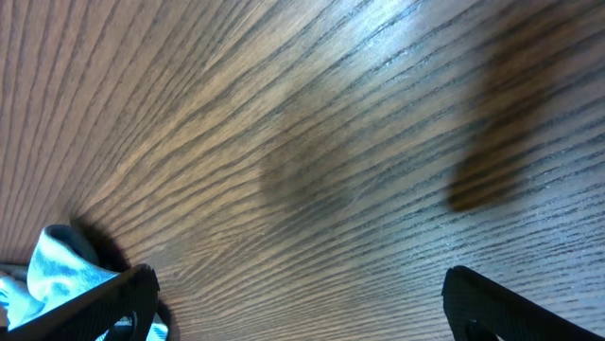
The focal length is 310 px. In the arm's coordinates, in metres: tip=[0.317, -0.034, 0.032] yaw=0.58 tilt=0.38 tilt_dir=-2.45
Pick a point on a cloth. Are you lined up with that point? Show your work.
Cloth: pixel (66, 274)
Going straight down, the gripper lands at: (337, 209)
Error right in the image ≈ -0.180 m
Error up in the image ≈ -0.087 m
Image right, in the arm's axes = (cos(yaw), sin(yaw)) = (cos(0.58), sin(0.58)) = (0.836, 0.548)
Image up, in the arm's axes = (-sin(yaw), cos(yaw)) = (-0.548, 0.836)
Move = error right * image right + error up * image up = -0.180 * (0.836, 0.548) + (-0.087) * (-0.548, 0.836) = (-0.103, -0.171) m
New position = tip + move = (0.317, -0.034) + (-0.103, -0.171) = (0.214, -0.205) m
Length of the move = sqrt((-0.103)^2 + (-0.171)^2) = 0.200 m
Lined up (within 0.02 m)? 0.200 >= 0.02, so no
